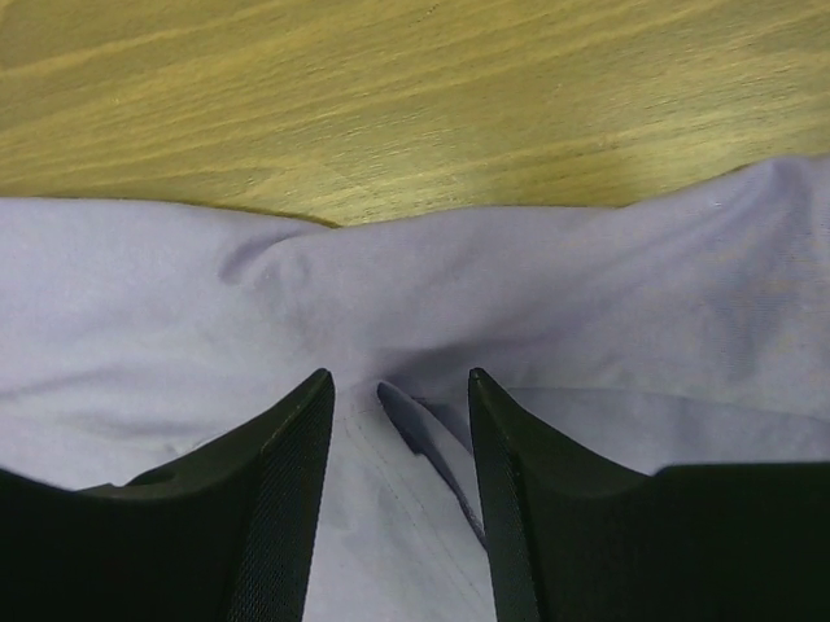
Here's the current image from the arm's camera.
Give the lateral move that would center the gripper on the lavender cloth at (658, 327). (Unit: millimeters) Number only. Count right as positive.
71
